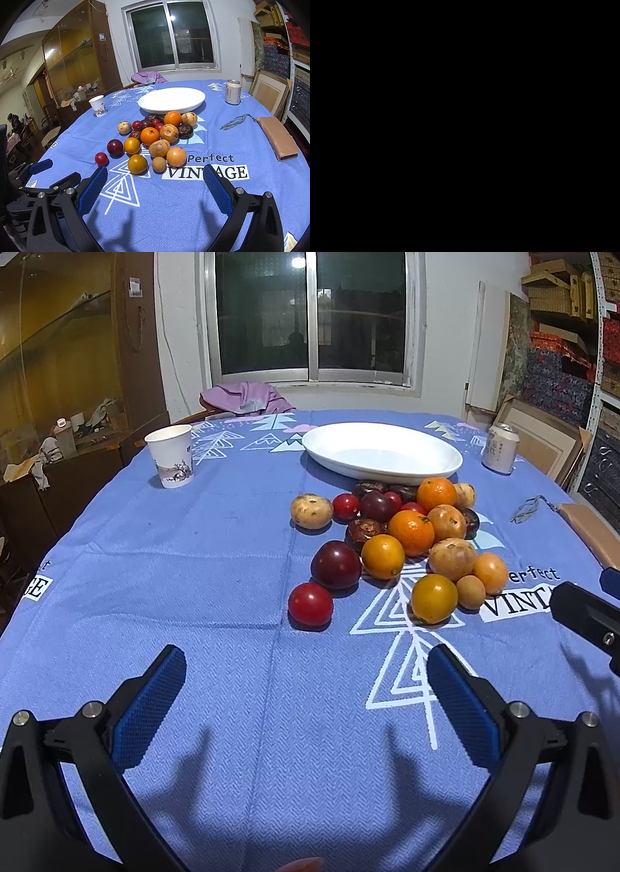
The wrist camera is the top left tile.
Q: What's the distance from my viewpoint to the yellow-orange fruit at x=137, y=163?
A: Roughly 0.208 m
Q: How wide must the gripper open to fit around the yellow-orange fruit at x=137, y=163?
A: Roughly 0.038 m
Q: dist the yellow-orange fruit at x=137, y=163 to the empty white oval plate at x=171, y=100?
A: Roughly 0.348 m
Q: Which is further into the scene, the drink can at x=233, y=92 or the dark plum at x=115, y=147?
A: The drink can
